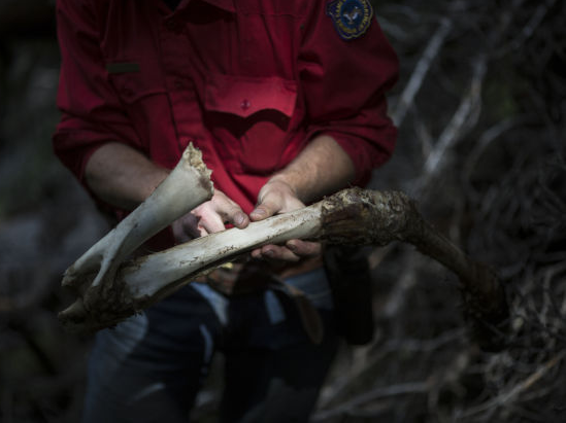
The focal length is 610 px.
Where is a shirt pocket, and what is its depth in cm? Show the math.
Location: (251, 118)
Edge pixels: (230, 75), (273, 171)
Size in the image = √((273 − 230)² + (171 − 75)²) = 105 px
Actual size ≈ 16.1 cm
Depth = focal length × actual size / size in the image = 610 × 16.1 / 105 = 93.5 cm
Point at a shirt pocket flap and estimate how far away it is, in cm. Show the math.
Location: (250, 95)
Edge pixels: (204, 93), (296, 96)
Size in the image = √((296 − 204)² + (96 − 93)²) = 92 px
Actual size ≈ 13.9 cm
Depth = focal length × actual size / size in the image = 610 × 13.9 / 92 = 92.2 cm
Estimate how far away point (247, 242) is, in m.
0.82
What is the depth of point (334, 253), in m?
1.07
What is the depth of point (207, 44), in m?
0.90
